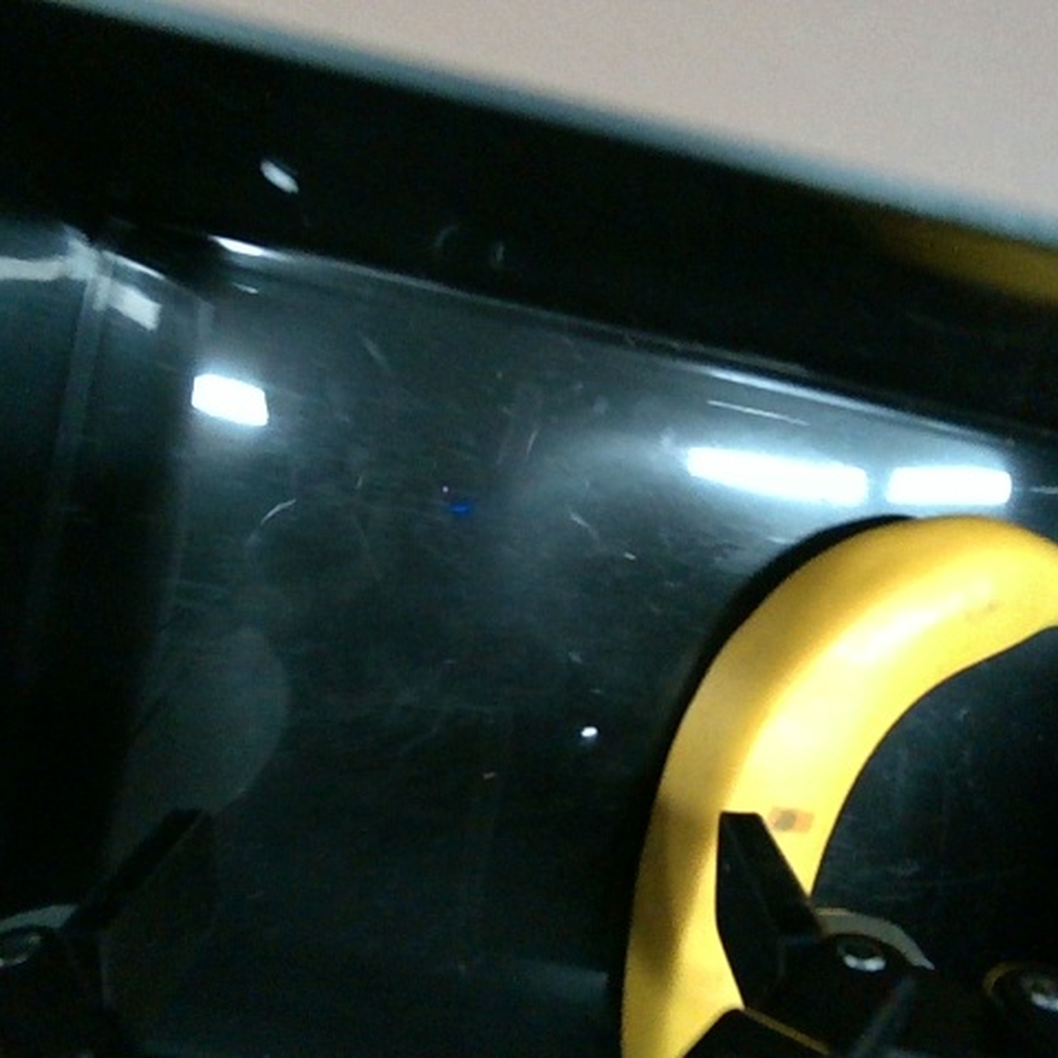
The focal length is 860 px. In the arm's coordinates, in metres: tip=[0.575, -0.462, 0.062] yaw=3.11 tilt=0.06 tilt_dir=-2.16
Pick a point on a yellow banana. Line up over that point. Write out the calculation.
Yellow banana: at (904, 605)
Where the gripper would land: (472, 764)
Offset right in the image ≈ 0.101 m
Offset up in the image ≈ 0.044 m
Image right, in the arm's axes = (cos(yaw), sin(yaw)) = (cos(3.11), sin(3.11)) = (-1.000, 0.032)
Image up, in the arm's axes = (-sin(yaw), cos(yaw)) = (-0.032, -1.000)
Move = offset right · image right + offset up · image up = 0.101 · (-1.000, 0.032) + 0.044 · (-0.032, -1.000) = (-0.102, -0.041) m
New position = tip + move = (0.575, -0.462) + (-0.102, -0.041) = (0.473, -0.503) m
Length of the move = √((-0.102)² + (-0.041)²) = 0.110 m
Lined up before the move (within 0.02 m)? 0.110 ≥ 0.02, so no
